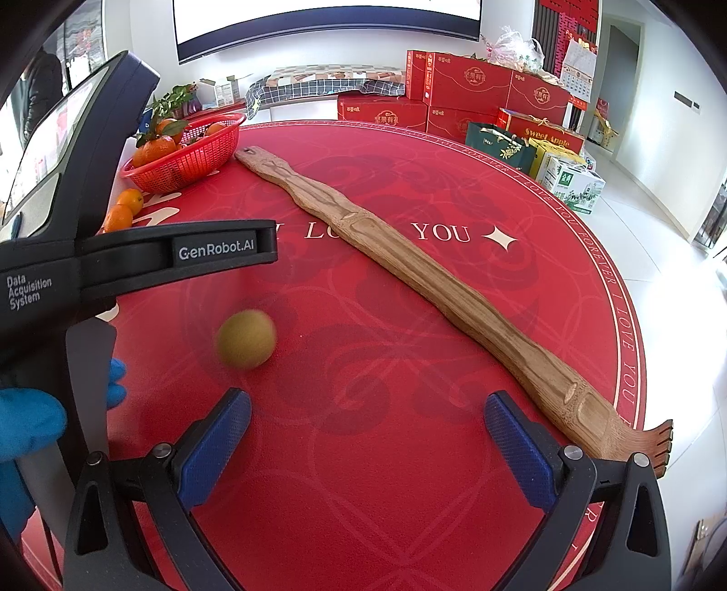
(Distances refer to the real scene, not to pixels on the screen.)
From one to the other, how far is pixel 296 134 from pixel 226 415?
0.369 m

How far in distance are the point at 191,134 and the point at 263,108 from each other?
49.60 inches

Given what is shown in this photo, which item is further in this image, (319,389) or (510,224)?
(510,224)

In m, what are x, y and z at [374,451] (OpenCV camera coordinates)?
(0.003, 0.056, 0.102)

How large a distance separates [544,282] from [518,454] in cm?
12.5

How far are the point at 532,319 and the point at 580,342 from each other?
36mm

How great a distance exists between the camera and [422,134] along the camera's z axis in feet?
1.059

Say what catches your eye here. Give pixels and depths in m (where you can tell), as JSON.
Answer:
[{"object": "blue glove", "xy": [27, 428]}, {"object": "blurred yellow-green round fruit", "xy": [246, 339], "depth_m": 0.111}]

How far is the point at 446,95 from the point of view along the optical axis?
3.180 feet

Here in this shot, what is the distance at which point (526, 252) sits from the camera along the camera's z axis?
175 mm

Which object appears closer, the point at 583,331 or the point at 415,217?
the point at 583,331

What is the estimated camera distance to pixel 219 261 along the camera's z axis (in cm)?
9.8

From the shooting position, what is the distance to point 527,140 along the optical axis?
1003 mm

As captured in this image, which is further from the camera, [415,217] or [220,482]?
[415,217]

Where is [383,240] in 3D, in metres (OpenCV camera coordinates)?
(0.010, -0.042, 0.163)

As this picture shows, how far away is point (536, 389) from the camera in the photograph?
10.5cm

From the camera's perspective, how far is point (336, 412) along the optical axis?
0.111 m

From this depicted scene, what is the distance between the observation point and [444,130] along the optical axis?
1112 mm
